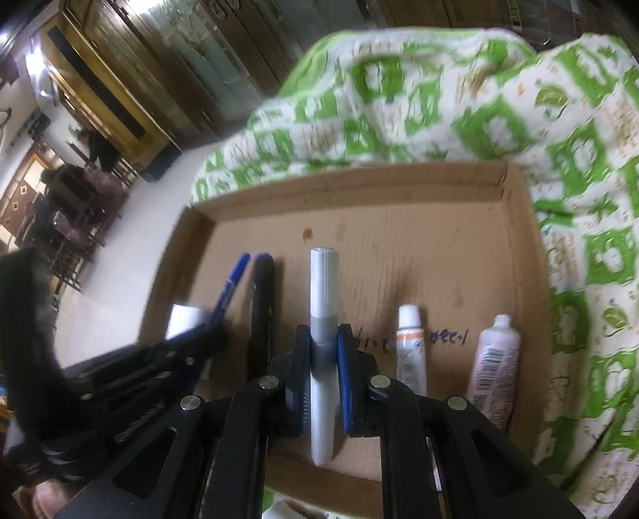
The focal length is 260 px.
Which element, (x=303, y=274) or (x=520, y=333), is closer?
(x=520, y=333)

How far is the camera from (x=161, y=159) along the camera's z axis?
6.681ft

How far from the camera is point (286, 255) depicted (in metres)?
0.20

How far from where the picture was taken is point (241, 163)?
264 millimetres

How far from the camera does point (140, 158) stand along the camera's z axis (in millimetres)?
1895

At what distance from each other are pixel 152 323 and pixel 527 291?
29.8cm

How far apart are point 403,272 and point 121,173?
363.3 centimetres

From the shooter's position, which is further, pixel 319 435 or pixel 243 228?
pixel 243 228

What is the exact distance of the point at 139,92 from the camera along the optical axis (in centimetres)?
147.2

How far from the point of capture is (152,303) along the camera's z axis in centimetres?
20.7

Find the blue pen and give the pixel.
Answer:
(231,282)

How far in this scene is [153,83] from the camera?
4.406ft

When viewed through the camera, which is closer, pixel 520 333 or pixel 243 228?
pixel 520 333

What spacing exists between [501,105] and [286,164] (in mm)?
211

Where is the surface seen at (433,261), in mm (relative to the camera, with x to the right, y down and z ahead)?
(74, 1, 154)

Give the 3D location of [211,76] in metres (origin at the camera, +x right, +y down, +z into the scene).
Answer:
(-0.664, -1.140, 1.166)

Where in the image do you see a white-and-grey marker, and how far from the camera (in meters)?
(324, 287), 0.104 meters

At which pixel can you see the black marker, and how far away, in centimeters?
(263, 303), 17.7 centimeters

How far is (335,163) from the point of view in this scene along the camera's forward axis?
236 millimetres

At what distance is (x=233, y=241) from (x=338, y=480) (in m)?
0.22
